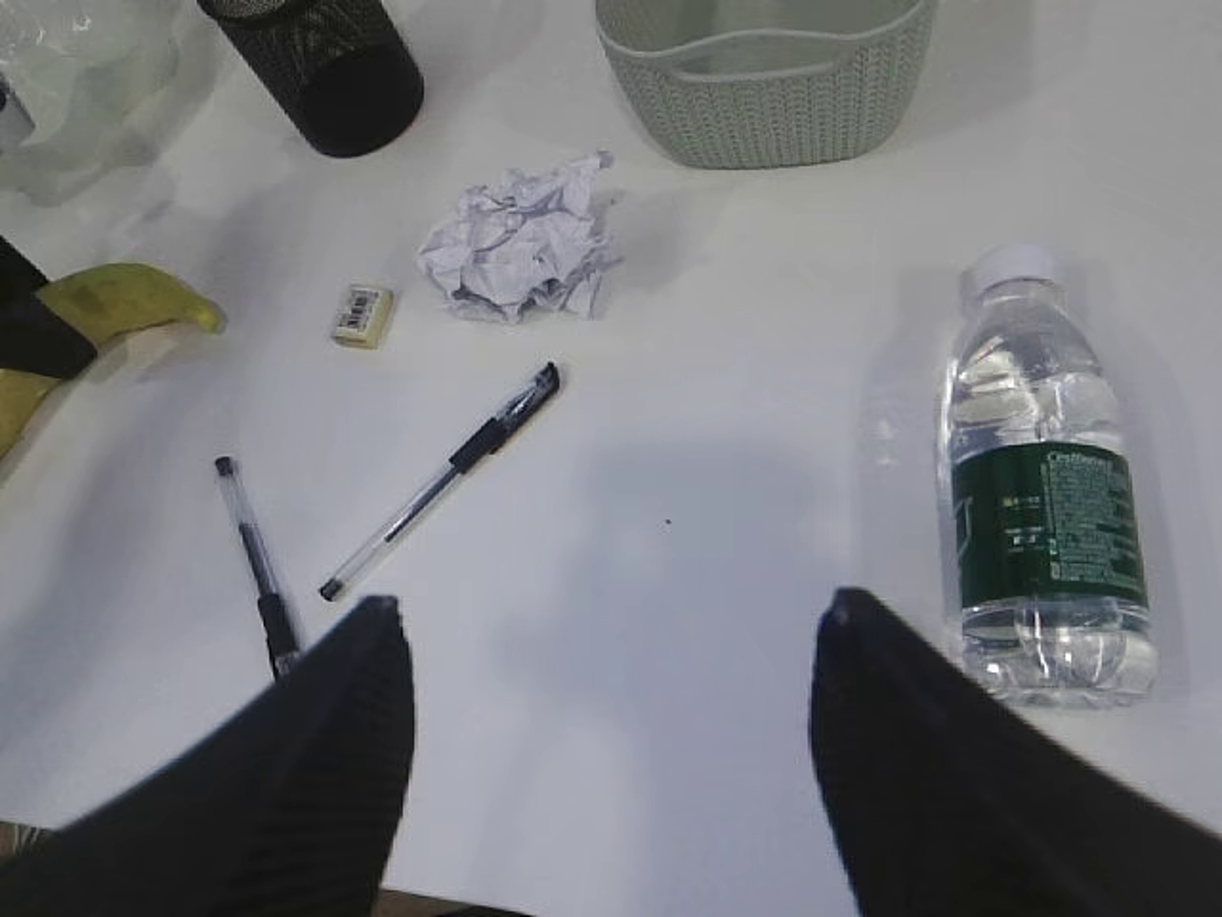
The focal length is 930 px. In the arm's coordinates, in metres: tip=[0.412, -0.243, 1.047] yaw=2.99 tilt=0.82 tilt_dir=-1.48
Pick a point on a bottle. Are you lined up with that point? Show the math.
Bottle: at (1037, 488)
Going straight down, the gripper lands at: (770, 720)
Error right in the image ≈ 0.099 m
Error up in the image ≈ 0.071 m
Image right, in the arm's axes = (cos(yaw), sin(yaw)) = (cos(2.99), sin(2.99)) = (-0.989, 0.151)
Image up, in the arm's axes = (-sin(yaw), cos(yaw)) = (-0.151, -0.989)
Move = error right × image right + error up × image up = 0.099 × (-0.989, 0.151) + 0.071 × (-0.151, -0.989) = (-0.109, -0.055) m
Goal = tip + move = (0.412, -0.243) + (-0.109, -0.055) = (0.303, -0.298) m
Distance to move = √((-0.109)² + (-0.055)²) = 0.122 m
Lined up (within 0.02 m)? 0.122 ≥ 0.02, so no
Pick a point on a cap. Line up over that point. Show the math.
Cap: at (1012, 262)
Going straight down, the gripper lands at: (770, 720)
Error right in the image ≈ 0.111 m
Error up in the image ≈ 0.171 m
Image right, in the arm's axes = (cos(yaw), sin(yaw)) = (cos(2.99), sin(2.99)) = (-0.989, 0.151)
Image up, in the arm's axes = (-sin(yaw), cos(yaw)) = (-0.151, -0.989)
Move = error right × image right + error up × image up = 0.111 × (-0.989, 0.151) + 0.171 × (-0.151, -0.989) = (-0.136, -0.152) m
Goal = tip + move = (0.412, -0.243) + (-0.136, -0.152) = (0.276, -0.395) m
Distance to move = √((-0.136)² + (-0.152)²) = 0.204 m
Lined up already (within 0.02 m)? 0.204 ≥ 0.02, so no
